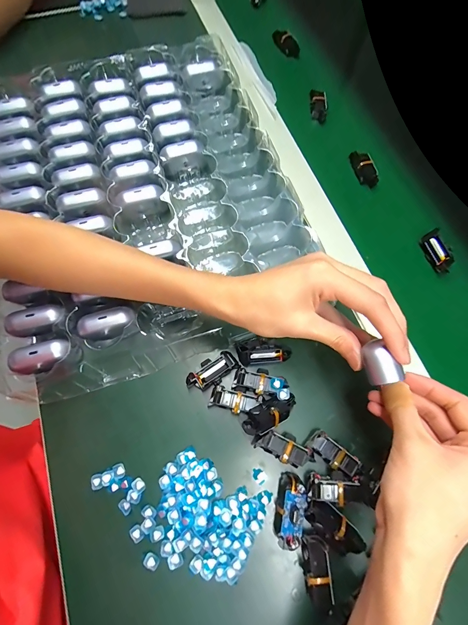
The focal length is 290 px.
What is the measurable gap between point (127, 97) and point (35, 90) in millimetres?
123

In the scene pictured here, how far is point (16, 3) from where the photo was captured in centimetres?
56.5

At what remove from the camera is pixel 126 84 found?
1.349 feet

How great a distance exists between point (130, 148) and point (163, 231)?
11.6 cm

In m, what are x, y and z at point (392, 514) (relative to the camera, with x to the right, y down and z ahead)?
(0.102, 0.130, 0.188)

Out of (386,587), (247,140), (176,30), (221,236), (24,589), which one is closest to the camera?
(386,587)

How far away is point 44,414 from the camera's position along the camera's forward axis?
0.295m

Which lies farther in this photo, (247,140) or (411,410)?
(247,140)

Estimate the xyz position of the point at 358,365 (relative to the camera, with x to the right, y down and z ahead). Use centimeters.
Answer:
(9.5, 4.0, 22.4)

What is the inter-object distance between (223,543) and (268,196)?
378 millimetres

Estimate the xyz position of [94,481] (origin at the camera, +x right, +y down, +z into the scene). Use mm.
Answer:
(-129, 157, 272)

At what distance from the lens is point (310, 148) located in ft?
1.577

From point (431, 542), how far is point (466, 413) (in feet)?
0.300

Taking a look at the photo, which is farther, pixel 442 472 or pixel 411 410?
pixel 411 410

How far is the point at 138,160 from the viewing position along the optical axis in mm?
367

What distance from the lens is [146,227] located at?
1.212ft

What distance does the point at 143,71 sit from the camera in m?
0.421

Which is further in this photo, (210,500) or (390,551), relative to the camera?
(210,500)

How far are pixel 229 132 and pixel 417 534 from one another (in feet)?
1.569

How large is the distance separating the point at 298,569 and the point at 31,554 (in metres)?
0.221

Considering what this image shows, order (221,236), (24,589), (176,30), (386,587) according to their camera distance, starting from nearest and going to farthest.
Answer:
(386,587), (24,589), (221,236), (176,30)

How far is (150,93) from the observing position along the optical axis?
41.0 centimetres

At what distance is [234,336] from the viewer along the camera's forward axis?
318mm
